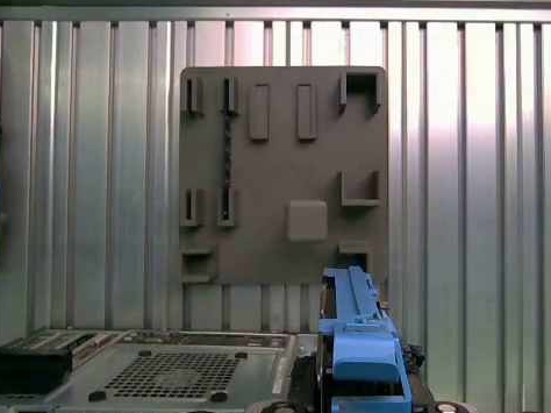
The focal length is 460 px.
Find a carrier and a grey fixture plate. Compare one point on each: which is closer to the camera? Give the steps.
Carrier: pixel (364, 330), depth: about 14.4 cm
Grey fixture plate: pixel (281, 173), depth: about 45.4 cm
Depths: 14.4 < 45.4
Closer to the camera: carrier
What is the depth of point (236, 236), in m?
0.45
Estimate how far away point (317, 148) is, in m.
0.46
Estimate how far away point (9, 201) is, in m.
0.46
